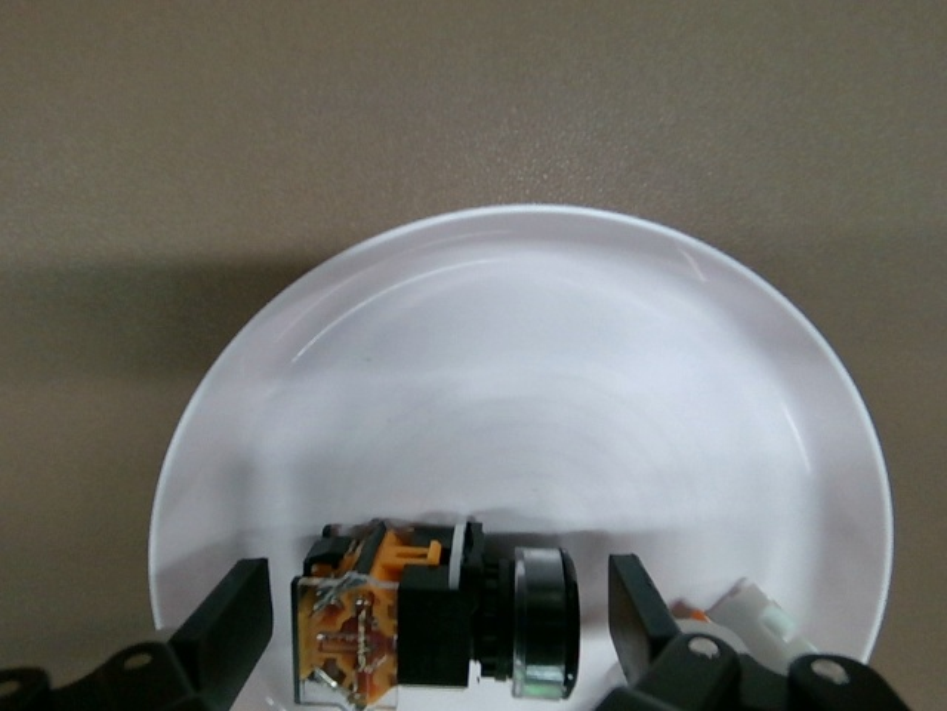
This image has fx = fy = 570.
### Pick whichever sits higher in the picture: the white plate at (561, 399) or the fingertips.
The white plate at (561, 399).

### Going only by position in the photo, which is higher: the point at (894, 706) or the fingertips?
The fingertips.

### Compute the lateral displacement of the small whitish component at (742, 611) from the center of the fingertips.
8.4 centimetres right.

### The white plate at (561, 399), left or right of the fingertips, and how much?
3.3 centimetres right.

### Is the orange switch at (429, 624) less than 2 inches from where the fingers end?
Yes.

